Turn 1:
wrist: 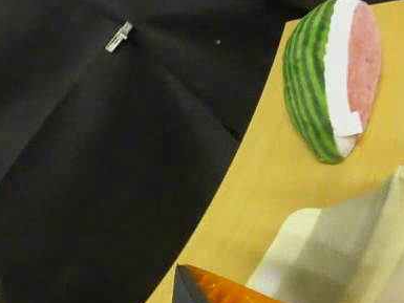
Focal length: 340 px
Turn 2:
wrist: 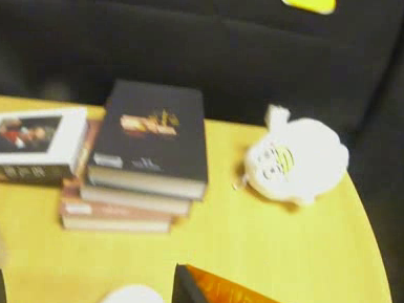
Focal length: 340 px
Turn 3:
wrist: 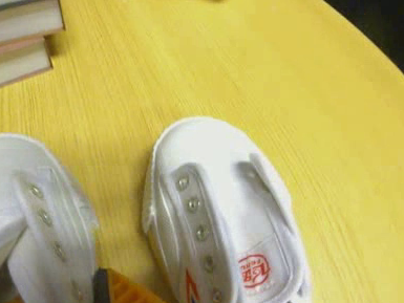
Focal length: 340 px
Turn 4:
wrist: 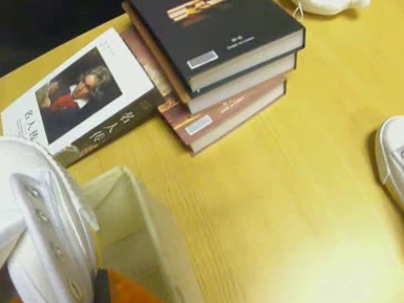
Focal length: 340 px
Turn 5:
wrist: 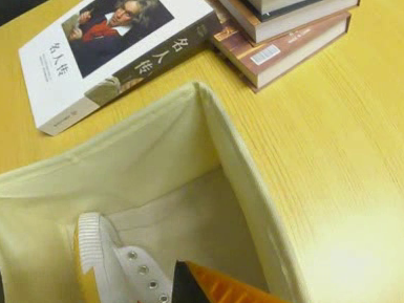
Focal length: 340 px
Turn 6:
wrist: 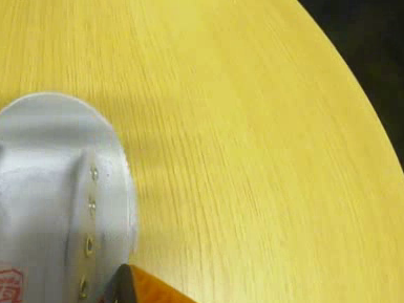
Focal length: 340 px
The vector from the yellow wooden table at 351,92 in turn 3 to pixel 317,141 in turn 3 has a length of 91 mm.
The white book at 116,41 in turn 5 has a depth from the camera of 384 mm.
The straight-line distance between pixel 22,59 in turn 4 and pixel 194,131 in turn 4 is 516 mm.
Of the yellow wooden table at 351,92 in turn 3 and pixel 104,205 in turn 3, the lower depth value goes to pixel 104,205 in turn 3.
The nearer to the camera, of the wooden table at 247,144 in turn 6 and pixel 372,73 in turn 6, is the wooden table at 247,144 in turn 6.
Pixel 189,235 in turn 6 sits 196 mm from the camera.
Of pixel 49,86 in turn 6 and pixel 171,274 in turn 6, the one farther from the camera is pixel 49,86 in turn 6.
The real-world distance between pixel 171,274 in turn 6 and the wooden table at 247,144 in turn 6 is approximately 113 mm.
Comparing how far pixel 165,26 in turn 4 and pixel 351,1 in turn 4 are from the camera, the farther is pixel 351,1 in turn 4.
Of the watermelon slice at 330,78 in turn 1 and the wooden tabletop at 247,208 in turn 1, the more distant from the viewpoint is the wooden tabletop.
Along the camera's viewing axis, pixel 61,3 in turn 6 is 276 mm out.
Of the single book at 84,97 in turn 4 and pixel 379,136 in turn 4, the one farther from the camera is the single book at 84,97 in turn 4.
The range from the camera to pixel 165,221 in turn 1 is 1061 mm.
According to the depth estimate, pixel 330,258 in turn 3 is 223 mm from the camera.
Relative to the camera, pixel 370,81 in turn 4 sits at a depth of 471 mm.
